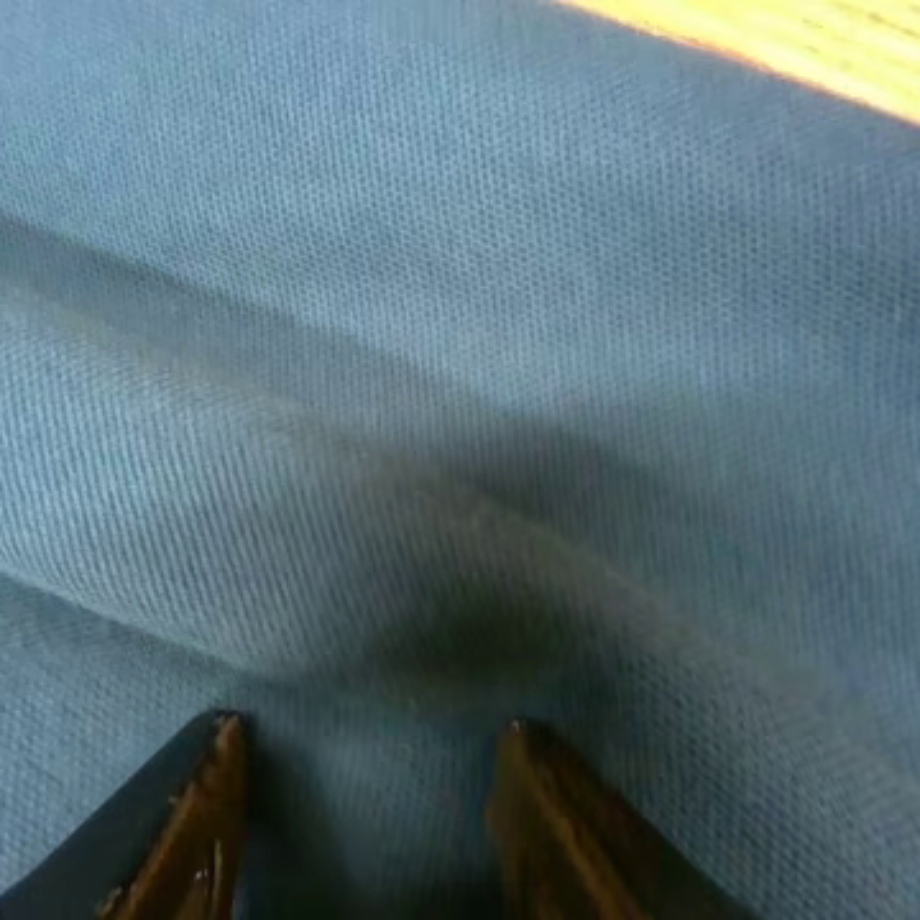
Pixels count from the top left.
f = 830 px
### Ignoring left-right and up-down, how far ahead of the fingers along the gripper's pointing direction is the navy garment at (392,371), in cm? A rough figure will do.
The approach-axis offset between the TCP and the navy garment at (392,371) is 3 cm.

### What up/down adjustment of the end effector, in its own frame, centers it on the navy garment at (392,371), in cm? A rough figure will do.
For the arm to point straight at the navy garment at (392,371), its up/down shift in the gripper frame is 4 cm up.

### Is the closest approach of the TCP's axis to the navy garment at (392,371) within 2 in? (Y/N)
Y.

